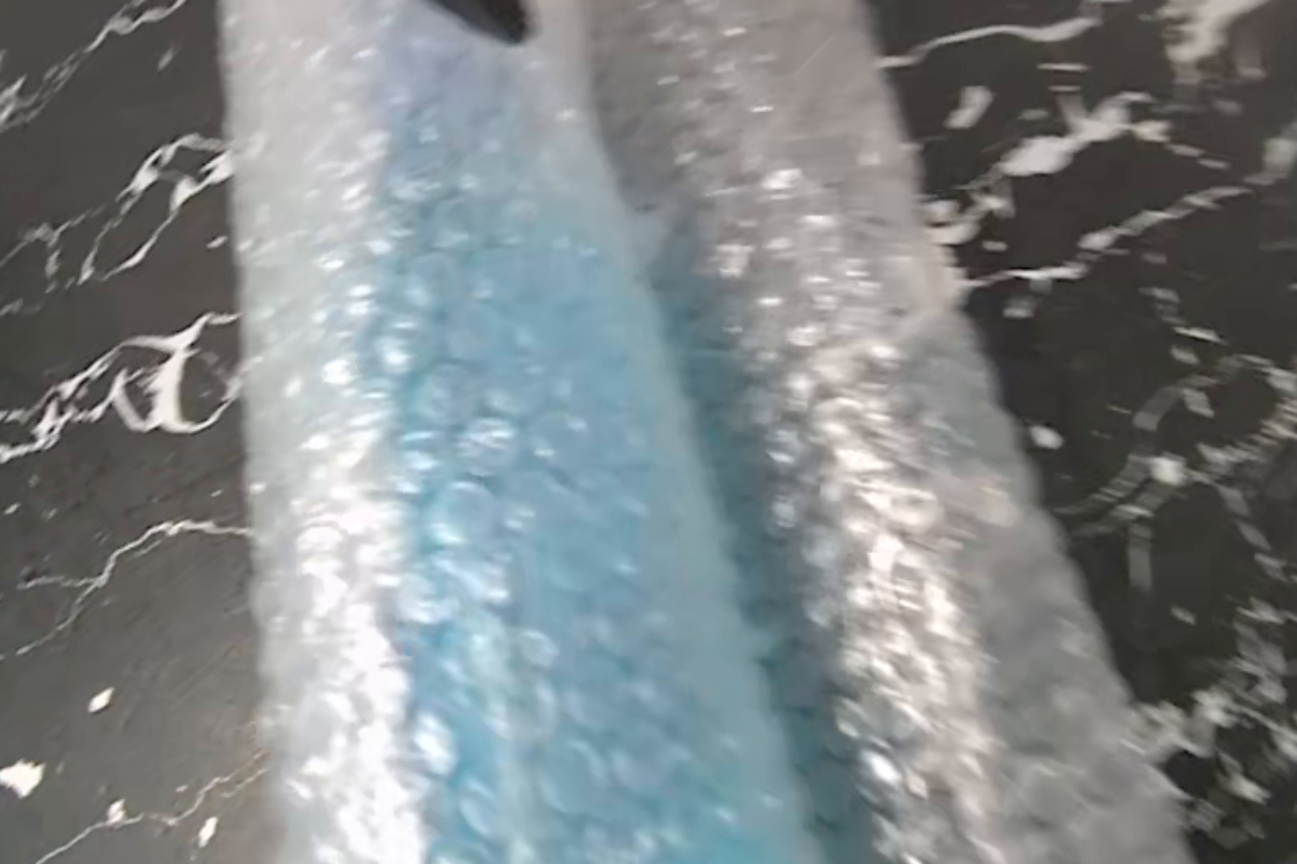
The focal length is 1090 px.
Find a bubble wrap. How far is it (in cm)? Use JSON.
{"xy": [722, 801], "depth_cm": 16.4}
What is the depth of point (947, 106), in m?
0.25
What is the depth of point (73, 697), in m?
0.23
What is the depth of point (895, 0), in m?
0.27
